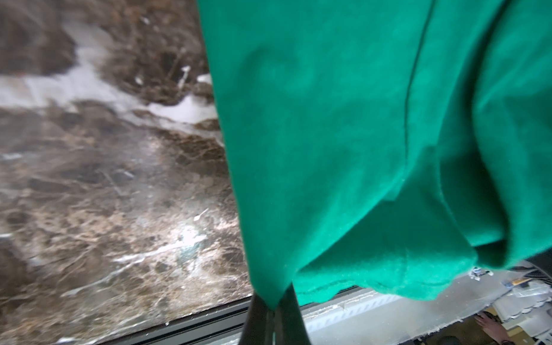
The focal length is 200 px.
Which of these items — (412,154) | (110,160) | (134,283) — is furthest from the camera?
(134,283)

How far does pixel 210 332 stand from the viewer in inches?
7.14

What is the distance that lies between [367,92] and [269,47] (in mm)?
41

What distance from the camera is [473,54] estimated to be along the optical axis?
81 mm

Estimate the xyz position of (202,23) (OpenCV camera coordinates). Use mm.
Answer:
(-22, -42, 60)

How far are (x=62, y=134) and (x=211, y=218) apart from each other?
6.5cm

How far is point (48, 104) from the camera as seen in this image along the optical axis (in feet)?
0.200

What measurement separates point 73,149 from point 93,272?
0.072m

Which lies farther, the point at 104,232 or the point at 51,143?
the point at 104,232

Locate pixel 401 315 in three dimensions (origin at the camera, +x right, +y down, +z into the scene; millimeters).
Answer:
(213, 227, 344)

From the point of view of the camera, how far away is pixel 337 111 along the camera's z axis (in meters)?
0.081

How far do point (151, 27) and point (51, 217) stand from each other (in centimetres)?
8.4

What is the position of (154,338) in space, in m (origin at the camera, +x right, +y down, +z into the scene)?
(-0.100, 0.127, 0.162)

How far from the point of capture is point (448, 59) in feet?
0.261

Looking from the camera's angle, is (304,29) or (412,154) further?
(412,154)

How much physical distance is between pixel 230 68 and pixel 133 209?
7.3 centimetres

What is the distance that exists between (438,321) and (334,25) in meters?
0.709

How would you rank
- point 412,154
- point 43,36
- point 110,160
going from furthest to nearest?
point 412,154
point 110,160
point 43,36

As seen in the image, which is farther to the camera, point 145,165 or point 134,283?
point 134,283

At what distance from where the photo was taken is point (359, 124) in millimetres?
85

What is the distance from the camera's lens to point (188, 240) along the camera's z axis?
0.111 m

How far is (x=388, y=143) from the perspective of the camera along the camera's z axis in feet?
0.303

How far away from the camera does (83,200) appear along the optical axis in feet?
0.267
